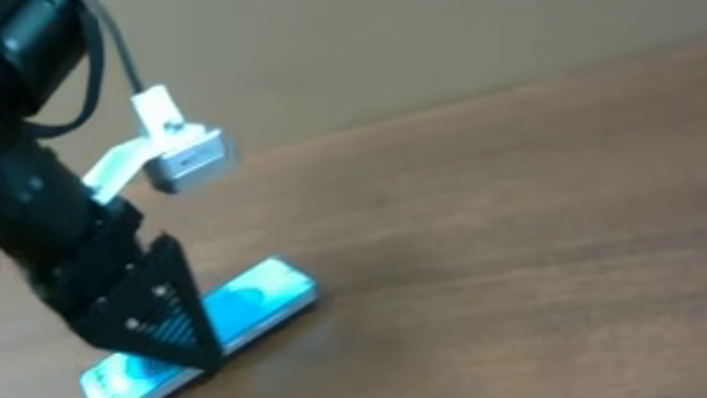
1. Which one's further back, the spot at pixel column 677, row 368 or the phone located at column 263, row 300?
Looks like the phone located at column 263, row 300.
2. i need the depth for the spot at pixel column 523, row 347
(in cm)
It's about 36.7 cm away.
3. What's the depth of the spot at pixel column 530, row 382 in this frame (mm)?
It's about 348 mm away.
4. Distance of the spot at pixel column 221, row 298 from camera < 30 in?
yes
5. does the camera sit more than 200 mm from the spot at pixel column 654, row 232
yes
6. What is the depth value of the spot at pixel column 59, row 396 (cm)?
Approximately 44.1 cm.
